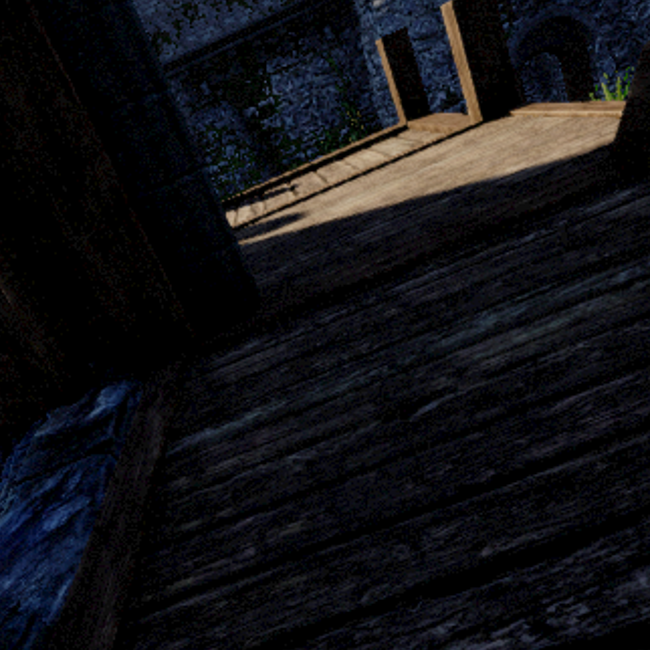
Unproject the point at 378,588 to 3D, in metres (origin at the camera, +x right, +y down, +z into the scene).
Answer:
(0.10, 0.50, 1.19)

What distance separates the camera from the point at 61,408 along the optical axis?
2.77 m

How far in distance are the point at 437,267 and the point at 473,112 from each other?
3589 mm

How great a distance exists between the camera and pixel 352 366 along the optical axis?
2.18 m

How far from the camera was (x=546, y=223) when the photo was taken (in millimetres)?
2787

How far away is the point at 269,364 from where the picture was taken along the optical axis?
2495mm

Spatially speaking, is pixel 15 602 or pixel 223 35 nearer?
pixel 15 602

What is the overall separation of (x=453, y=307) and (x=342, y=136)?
2518 cm

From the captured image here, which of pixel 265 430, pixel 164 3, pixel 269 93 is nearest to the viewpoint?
pixel 265 430

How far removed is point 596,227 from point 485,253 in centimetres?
41

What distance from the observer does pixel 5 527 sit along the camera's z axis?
2047mm

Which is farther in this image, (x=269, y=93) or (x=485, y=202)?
(x=269, y=93)

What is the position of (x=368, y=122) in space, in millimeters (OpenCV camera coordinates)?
(1596, -7785, 26402)

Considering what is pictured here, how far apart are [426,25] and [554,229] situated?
21.4 meters

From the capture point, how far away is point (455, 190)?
155 inches

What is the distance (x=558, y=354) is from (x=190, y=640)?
117cm

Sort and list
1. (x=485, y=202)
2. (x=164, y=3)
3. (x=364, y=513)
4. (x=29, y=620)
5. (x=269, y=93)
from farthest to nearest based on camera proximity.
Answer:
(x=269, y=93), (x=164, y=3), (x=485, y=202), (x=29, y=620), (x=364, y=513)

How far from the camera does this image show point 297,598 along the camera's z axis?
124cm

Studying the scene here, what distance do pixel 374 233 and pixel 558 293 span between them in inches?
68.9

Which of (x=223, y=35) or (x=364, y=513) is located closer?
(x=364, y=513)

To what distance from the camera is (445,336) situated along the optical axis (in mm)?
2127

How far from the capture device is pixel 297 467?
5.58ft

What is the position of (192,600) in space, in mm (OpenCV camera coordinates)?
(-291, 605, 1342)
